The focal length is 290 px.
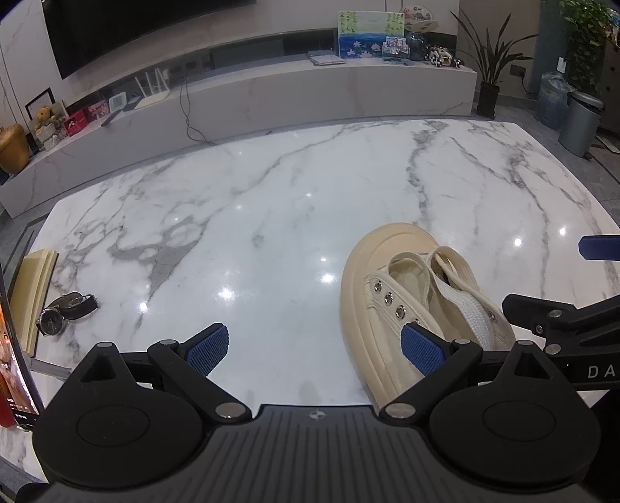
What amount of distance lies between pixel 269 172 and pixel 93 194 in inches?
15.51

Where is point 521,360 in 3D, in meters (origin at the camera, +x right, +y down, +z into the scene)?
(0.070, 0.035, 0.075)

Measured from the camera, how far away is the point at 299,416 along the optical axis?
0.199 ft

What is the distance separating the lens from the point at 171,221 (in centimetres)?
37.3

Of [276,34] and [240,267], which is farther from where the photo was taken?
[276,34]

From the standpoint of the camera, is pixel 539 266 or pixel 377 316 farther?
pixel 539 266

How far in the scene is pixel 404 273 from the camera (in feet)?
0.721

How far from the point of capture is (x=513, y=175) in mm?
394

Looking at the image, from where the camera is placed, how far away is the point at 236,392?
0.224 meters

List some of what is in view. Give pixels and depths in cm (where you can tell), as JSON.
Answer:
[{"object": "yellow book", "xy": [33, 290]}, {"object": "white marble table", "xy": [271, 217], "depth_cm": 35.9}, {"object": "cream canvas shoe", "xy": [372, 267], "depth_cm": 22.9}, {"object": "wristwatch", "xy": [64, 310]}, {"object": "wide white lace", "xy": [471, 308]}]

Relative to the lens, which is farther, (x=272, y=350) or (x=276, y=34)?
(x=276, y=34)

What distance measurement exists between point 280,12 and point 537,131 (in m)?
1.731

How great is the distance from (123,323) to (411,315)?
0.298 meters

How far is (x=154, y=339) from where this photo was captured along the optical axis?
0.258m

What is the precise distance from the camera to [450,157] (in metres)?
0.428

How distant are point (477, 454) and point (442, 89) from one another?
171.6 centimetres

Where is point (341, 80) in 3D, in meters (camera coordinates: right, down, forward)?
(0.132, -0.868, 1.227)

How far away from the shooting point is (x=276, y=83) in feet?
3.923
